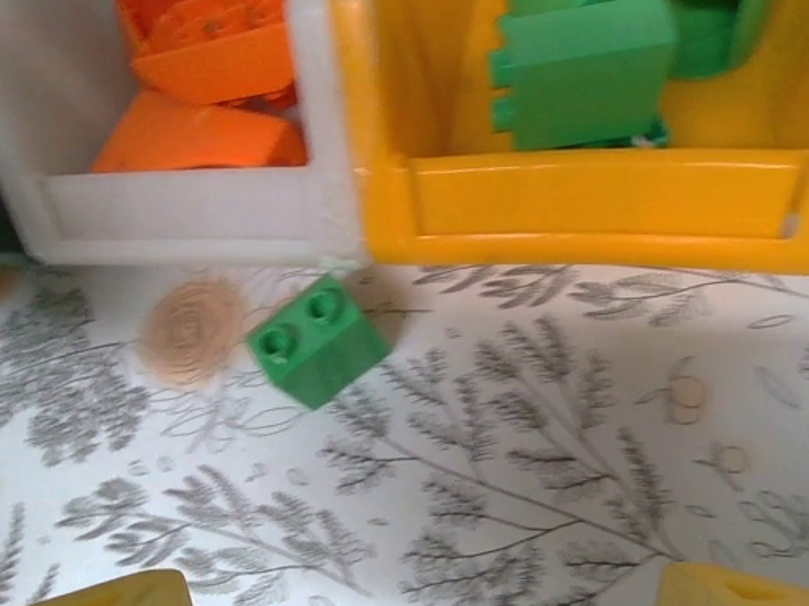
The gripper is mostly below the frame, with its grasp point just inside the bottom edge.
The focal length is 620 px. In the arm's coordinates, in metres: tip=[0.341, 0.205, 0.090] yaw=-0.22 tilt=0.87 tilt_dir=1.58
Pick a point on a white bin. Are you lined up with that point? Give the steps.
White bin: at (32, 54)
Going straight down, the gripper lands at: (499, 604)
Gap right in the picture: about -0.127 m
Gap up in the picture: about 0.164 m
Picture right, in the arm's axes = (cos(yaw), sin(yaw)) = (cos(-0.22), sin(-0.22)) = (0.976, -0.218)
Picture up, in the arm's axes = (-sin(yaw), cos(yaw)) = (0.218, 0.976)
Move = gap right * picture right + gap up * picture up = -0.127 * (0.976, -0.218) + 0.164 * (0.218, 0.976) = (-0.088, 0.188) m
Target = tip + move = (0.341, 0.205) + (-0.088, 0.188) = (0.253, 0.393) m
Distance to move = sqrt((-0.088)^2 + 0.188^2) = 0.208 m
Lined up (within 0.02 m)? 0.208 >= 0.02, so no
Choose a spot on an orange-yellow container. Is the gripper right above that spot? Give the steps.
Orange-yellow container: at (767, 180)
Going straight down, the gripper lands at: (499, 604)
Gap right in the picture: about 0.073 m
Gap up in the picture: about 0.085 m
Picture right, in the arm's axes = (cos(yaw), sin(yaw)) = (cos(-0.22), sin(-0.22)) = (0.976, -0.218)
Picture up, in the arm's axes = (-sin(yaw), cos(yaw)) = (0.218, 0.976)
Move = gap right * picture right + gap up * picture up = 0.073 * (0.976, -0.218) + 0.085 * (0.218, 0.976) = (0.090, 0.067) m
Target = tip + move = (0.341, 0.205) + (0.090, 0.067) = (0.431, 0.272) m
Distance to move = sqrt(0.090^2 + 0.067^2) = 0.112 m
Lined up (within 0.02 m)? 0.112 >= 0.02, so no
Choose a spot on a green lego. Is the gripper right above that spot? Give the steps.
Green lego: at (320, 342)
Going straight down, the gripper lands at: (499, 604)
Gap right in the picture: about -0.040 m
Gap up in the picture: about 0.067 m
Picture right, in the arm's axes = (cos(yaw), sin(yaw)) = (cos(-0.22), sin(-0.22)) = (0.976, -0.218)
Picture up, in the arm's axes = (-sin(yaw), cos(yaw)) = (0.218, 0.976)
Move = gap right * picture right + gap up * picture up = -0.040 * (0.976, -0.218) + 0.067 * (0.218, 0.976) = (-0.024, 0.074) m
Target = tip + move = (0.341, 0.205) + (-0.024, 0.074) = (0.317, 0.279) m
Distance to move = sqrt((-0.024)^2 + 0.074^2) = 0.078 m
Lined up (within 0.02 m)? 0.078 >= 0.02, so no
